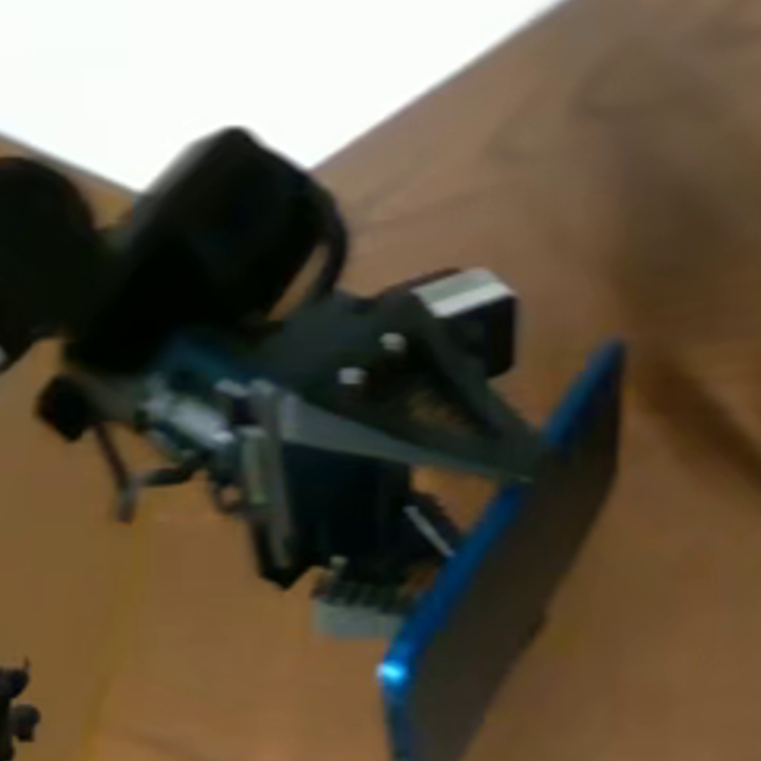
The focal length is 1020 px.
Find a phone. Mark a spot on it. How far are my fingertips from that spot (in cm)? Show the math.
Where the fingertips would meet: pixel (421, 703), depth: about 9.5 cm
Phone: pixel (479, 614), depth: about 30.4 cm
Ahead = object depth - fingertip depth = 30.4 - 9.5 = 20.9 cm
Right of the fingertips: about 1.7 cm
Down from the fingertips: about 5.0 cm
Total distance = sqrt(ahead^2 + right^2 + down^2) = sqrt(20.9^2 + 1.7^2 + 5.0^2) = 21.6 cm
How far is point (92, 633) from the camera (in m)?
0.996
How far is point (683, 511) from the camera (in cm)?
47.4
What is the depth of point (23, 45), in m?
0.891
